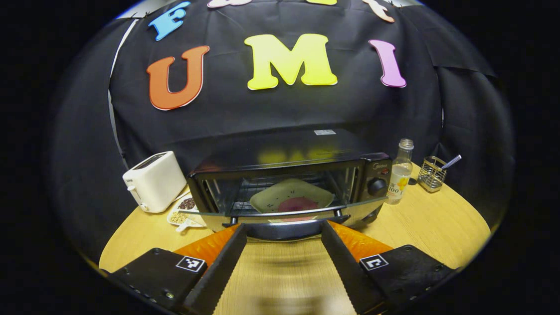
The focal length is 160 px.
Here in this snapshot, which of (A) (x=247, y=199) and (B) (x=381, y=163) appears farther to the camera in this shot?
(A) (x=247, y=199)

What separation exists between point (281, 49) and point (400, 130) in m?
0.662

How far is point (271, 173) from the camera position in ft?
0.712

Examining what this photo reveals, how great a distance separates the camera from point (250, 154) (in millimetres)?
275

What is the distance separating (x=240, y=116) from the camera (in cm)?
55.2

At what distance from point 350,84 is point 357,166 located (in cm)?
49.4

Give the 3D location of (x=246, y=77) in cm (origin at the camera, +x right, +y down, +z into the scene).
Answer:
(-12.6, -33.8, 51.1)

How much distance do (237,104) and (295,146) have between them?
0.369 meters

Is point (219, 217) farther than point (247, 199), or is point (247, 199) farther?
point (247, 199)

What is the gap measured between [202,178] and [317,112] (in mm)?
484

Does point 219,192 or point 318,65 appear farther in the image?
point 318,65

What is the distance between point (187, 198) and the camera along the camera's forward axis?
424 mm

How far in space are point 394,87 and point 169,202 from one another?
101.4 cm

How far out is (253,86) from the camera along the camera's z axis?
525 mm

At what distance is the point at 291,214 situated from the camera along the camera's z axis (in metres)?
0.144

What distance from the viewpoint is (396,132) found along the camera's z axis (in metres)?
0.590

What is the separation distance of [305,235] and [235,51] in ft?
2.226

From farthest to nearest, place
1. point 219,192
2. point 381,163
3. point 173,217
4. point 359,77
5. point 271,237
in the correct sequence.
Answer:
point 359,77
point 173,217
point 219,192
point 381,163
point 271,237

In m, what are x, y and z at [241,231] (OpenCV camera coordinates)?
(-0.037, 0.079, 0.133)

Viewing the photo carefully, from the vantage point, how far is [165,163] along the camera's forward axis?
16.52 inches

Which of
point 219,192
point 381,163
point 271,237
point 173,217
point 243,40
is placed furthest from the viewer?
point 243,40

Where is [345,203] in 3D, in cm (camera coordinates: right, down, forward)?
(12.4, 9.9, 27.5)

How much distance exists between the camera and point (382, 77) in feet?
1.651
